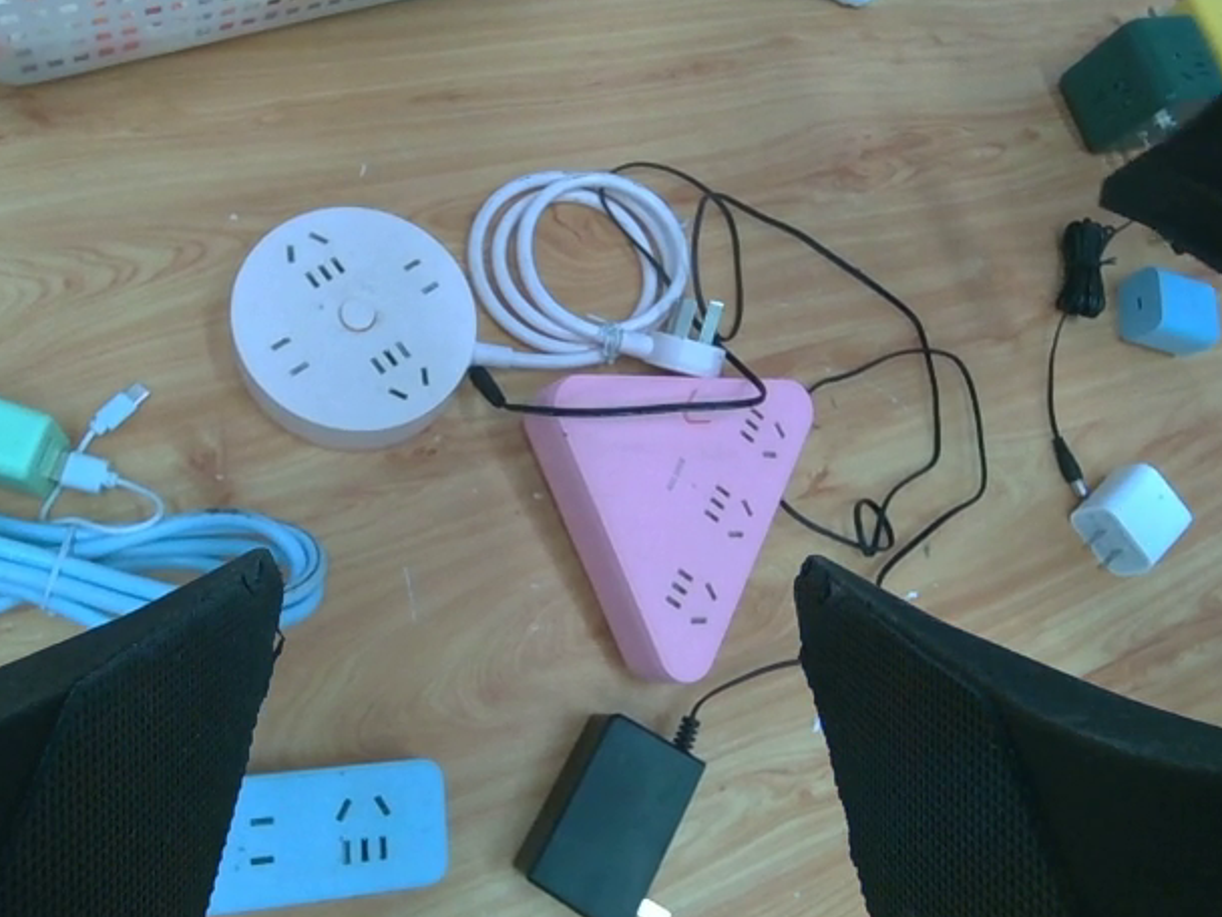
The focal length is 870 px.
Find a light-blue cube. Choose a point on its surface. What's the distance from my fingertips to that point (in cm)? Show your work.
Where the fingertips would meet: at (531, 566), depth ≈ 14.9 cm
Light-blue cube: at (1168, 302), depth ≈ 48.9 cm
Ahead = object depth - fingertip depth = 48.9 - 14.9 = 34.0 cm
Right of the fingertips ≈ 36.1 cm
Down from the fingertips ≈ -10.7 cm
Straight-line distance = sqrt(ahead^2 + right^2 + down^2) = sqrt(34.0^2 + 36.1^2 + (-10.7)^2) = 50.7 cm
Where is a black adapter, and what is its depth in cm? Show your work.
Position in the image: (605, 825)
Opposite edges: (550, 791), (665, 848)
Apparent size = sqrt((665 - 550)^2 + (848 - 791)^2) = 128 px
True size ≈ 4.8 cm
Depth = focal length * true size / apparent size = 870 * 4.8 / 128 = 32.6 cm
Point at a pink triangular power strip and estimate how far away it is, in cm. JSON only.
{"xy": [666, 479], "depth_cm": 36.3}
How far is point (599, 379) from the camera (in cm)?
35.8
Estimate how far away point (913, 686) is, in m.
0.100
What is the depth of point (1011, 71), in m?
0.547
